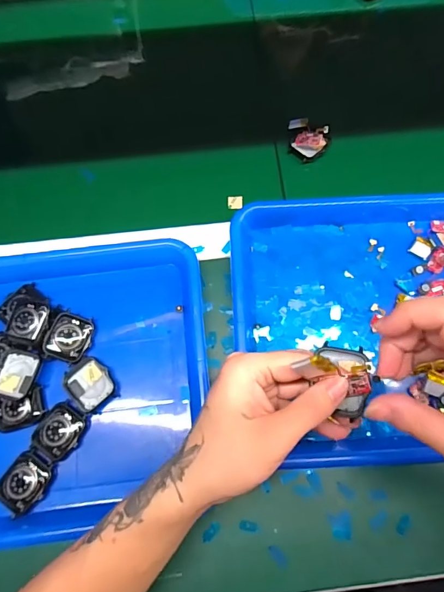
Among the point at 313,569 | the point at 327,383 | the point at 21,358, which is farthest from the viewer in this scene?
the point at 21,358

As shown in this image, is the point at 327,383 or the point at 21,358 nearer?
the point at 327,383

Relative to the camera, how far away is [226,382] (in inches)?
9.92

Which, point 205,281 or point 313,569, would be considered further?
point 205,281

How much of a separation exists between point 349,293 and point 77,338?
0.864 ft

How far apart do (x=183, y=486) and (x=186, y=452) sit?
0.018m

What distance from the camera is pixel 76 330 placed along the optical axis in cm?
38.8

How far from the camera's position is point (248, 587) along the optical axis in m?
0.334

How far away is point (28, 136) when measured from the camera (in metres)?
0.885

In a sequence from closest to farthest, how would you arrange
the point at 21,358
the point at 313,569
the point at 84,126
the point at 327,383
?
1. the point at 327,383
2. the point at 313,569
3. the point at 21,358
4. the point at 84,126

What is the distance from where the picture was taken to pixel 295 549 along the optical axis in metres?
0.340

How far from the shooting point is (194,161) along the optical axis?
3.373ft

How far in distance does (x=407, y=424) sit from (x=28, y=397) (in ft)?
1.039

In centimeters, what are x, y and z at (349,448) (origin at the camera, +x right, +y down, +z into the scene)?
(11.2, 13.4, 35.4)

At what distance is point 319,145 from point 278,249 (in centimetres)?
13.6

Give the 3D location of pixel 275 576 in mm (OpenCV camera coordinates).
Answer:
(44, 229, 336)

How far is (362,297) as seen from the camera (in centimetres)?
39.4

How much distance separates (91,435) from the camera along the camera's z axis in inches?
14.67

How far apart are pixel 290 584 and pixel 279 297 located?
0.242 m

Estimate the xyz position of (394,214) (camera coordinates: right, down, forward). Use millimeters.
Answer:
(190, -90, 433)

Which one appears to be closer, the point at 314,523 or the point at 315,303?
the point at 314,523

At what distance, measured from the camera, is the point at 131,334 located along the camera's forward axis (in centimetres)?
40.0

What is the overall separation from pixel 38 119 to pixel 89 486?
0.792m
